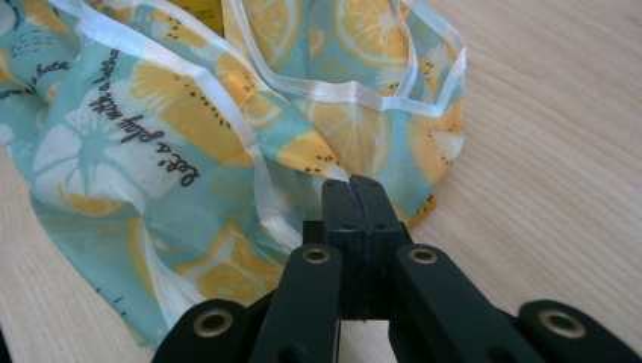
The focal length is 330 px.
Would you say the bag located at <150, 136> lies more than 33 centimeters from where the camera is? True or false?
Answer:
False.
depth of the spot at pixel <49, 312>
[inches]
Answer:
It's roughly 4.9 inches from the lens.
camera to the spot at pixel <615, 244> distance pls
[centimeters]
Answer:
I'd estimate 13.7 centimeters.
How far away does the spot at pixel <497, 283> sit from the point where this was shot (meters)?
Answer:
Roughly 0.130 meters.
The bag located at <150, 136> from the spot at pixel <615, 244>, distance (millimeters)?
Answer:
Roughly 198 millimeters.
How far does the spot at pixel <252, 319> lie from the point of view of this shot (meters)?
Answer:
I'd say 0.058 meters.
